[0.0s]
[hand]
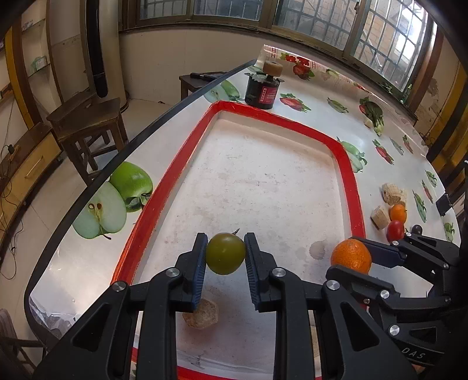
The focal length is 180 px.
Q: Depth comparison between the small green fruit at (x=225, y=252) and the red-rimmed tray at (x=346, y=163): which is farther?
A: the red-rimmed tray
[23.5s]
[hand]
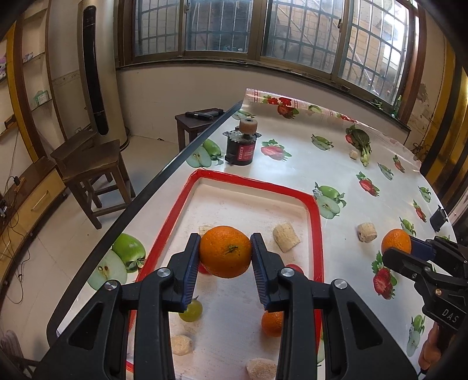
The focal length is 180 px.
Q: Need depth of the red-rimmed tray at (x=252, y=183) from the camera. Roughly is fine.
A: Roughly 29 cm.
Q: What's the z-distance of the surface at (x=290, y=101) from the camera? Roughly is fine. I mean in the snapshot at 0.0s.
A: Depth: 35 cm.
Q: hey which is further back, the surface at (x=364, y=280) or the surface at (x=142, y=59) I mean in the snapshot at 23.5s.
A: The surface at (x=142, y=59) is deeper.
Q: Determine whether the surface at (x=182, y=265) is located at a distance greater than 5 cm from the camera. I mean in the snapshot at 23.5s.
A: yes
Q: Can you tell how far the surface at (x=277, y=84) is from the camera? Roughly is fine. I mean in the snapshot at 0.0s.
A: The surface at (x=277, y=84) sits about 27 cm away.
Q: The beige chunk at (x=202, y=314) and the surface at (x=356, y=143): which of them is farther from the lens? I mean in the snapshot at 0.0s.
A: The surface at (x=356, y=143), it's more distant.
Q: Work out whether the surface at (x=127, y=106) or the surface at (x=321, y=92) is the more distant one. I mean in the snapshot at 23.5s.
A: I think the surface at (x=127, y=106).
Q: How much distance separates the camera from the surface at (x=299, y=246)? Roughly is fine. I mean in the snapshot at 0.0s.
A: Estimated at 16 cm.
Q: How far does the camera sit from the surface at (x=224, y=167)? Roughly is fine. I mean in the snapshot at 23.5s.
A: The depth is 36 cm.
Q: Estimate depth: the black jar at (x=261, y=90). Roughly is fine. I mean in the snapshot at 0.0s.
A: Roughly 27 cm from the viewpoint.
